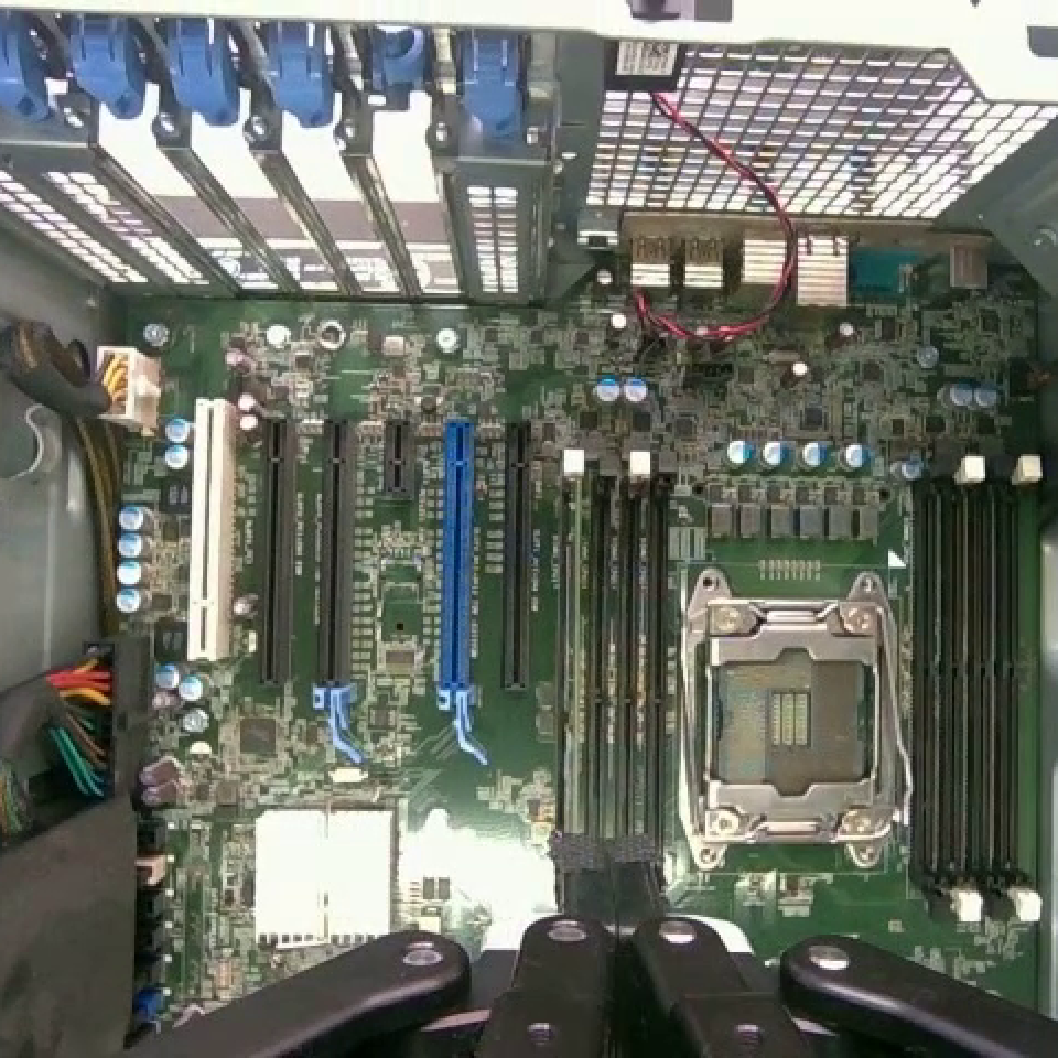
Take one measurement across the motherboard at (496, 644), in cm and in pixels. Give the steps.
Physical span ≈ 30.7 cm
Edge pixels: (158, 650), (1035, 636)
Span in the image = √((1035 - 158)² + (650 - 636)²) = 877 px
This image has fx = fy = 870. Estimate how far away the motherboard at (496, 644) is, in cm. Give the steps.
Depth = focal length · physical span / span in the image = 870 · 30.7 / 877 = 30.5 cm
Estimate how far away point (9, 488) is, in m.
0.25
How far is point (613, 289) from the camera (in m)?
0.31
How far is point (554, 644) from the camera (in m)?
0.30
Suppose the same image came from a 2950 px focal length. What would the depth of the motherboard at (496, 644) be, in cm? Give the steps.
Depth = focal length · physical span / span in the image = 2950 · 30.7 / 877 = 103.3 cm
